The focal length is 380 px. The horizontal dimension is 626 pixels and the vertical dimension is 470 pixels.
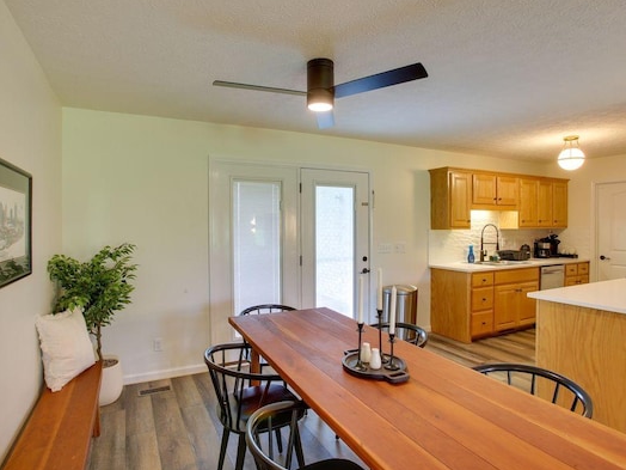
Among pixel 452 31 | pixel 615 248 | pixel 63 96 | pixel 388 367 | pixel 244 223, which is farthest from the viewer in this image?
pixel 615 248

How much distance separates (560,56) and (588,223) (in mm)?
4556

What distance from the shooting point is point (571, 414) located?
4.21 ft

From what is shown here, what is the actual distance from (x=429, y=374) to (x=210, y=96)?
240cm

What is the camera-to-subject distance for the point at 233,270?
3664mm

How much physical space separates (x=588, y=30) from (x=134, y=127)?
3236 mm

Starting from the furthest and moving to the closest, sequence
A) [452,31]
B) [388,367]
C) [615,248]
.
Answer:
[615,248], [452,31], [388,367]

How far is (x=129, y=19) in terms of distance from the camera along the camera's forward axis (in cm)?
180

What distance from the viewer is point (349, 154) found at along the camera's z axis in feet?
14.2

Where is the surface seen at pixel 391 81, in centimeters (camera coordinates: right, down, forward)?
(40, -78, 192)

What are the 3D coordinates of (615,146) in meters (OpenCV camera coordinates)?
(3.82, -1.12, 4.88)

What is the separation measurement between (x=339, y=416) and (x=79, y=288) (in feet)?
7.10

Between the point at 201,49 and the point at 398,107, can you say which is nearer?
the point at 201,49

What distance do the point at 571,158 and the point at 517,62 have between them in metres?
2.04

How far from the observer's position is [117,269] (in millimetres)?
2769

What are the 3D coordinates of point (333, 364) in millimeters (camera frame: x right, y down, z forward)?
(94, 593, 1737)

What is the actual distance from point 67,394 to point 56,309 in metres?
0.74

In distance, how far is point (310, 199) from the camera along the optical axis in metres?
4.03

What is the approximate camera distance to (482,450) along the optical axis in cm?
107

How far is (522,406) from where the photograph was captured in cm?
134

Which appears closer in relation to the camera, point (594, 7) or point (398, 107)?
point (594, 7)

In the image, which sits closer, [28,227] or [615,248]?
[28,227]

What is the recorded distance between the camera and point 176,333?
135 inches
